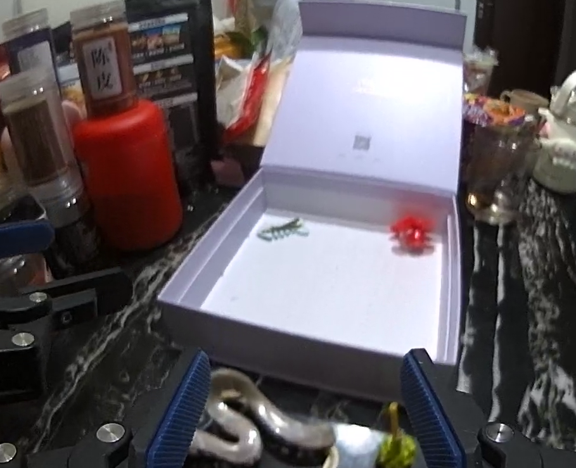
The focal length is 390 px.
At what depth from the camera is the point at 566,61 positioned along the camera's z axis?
2.659 meters

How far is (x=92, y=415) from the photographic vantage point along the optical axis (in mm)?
258

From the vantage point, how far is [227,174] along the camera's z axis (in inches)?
20.09

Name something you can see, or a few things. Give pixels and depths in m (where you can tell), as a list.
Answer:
- white teapot (570, 136): 0.438 m
- red hair clip (412, 234): 0.395 m
- glass (494, 174)
- red canister (127, 180): 0.370 m
- yellow-green clip (396, 446): 0.207 m
- green hair clip (282, 231): 0.433 m

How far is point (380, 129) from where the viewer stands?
42.5cm

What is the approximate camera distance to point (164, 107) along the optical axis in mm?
442

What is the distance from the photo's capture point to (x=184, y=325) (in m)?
0.290

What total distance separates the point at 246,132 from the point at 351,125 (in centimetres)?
13.2

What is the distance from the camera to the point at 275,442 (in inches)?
9.60

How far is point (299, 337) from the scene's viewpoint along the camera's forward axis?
251mm

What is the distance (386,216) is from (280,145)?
0.483 ft

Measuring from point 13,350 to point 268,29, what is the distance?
2.226ft

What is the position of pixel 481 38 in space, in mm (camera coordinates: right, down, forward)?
(1797, -1874, 3034)

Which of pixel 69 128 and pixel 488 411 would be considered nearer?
pixel 488 411

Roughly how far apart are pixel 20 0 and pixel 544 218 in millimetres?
763

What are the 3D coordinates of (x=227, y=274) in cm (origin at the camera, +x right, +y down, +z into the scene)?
(-6.0, 4.0, 38.2)

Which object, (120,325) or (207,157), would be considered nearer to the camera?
(120,325)

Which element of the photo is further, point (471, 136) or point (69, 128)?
point (471, 136)
